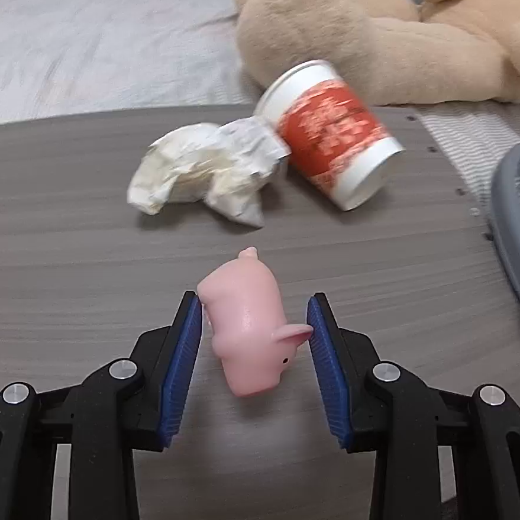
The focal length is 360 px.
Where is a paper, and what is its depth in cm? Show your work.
Pixel: (223, 165)
Opposite edges: (142, 158), (282, 174)
Apparent span = √((282 − 142)² + (174 − 158)²) = 141 px
Real span ≈ 8.2 cm
Distance = focal length × real span ÷ apparent span = 360 × 8.2 ÷ 141 = 20.9 cm
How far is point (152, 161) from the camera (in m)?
0.203
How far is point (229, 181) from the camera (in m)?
0.197
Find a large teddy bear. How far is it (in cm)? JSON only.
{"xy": [400, 51], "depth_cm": 45.1}
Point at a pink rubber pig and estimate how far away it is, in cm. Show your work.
Pixel: (255, 342)
Opposite edges: (213, 350), (281, 302)
Apparent span = √((281 − 213)² + (350 − 302)²) = 83 px
Real span ≈ 2.7 cm
Distance = focal length × real span ÷ apparent span = 360 × 2.7 ÷ 83 = 11.7 cm
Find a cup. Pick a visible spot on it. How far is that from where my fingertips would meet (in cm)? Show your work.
Where the fingertips would meet: pixel (254, 306), depth ≈ 13.1 cm
Cup: pixel (341, 147), depth ≈ 20.1 cm
Forward = object depth − fingertip depth = 20.1 − 13.1 = 7.0 cm
Right of the fingertips ≈ 4.9 cm
Down from the fingertips ≈ -7.1 cm
Straight-line distance = √(forward² + right² + down²) = √(7.0² + 4.9² + (-7.1)²) = 11.1 cm
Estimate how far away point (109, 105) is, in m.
0.448
